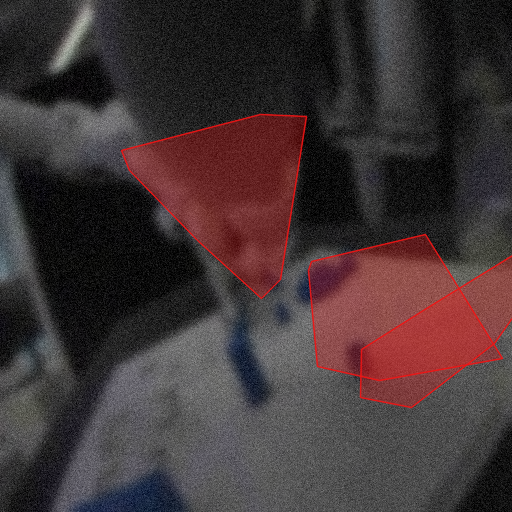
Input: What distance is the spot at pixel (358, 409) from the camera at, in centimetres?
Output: 13.1 centimetres
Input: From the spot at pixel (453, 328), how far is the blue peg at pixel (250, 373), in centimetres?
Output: 13.7 centimetres
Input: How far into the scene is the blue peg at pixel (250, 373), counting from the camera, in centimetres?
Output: 17.5 centimetres
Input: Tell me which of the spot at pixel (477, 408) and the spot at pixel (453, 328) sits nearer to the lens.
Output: the spot at pixel (477, 408)
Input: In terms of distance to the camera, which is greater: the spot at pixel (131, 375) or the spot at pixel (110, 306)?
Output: the spot at pixel (110, 306)
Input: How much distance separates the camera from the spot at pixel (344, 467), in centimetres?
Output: 10.7 centimetres
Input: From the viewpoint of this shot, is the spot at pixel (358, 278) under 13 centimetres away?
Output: no
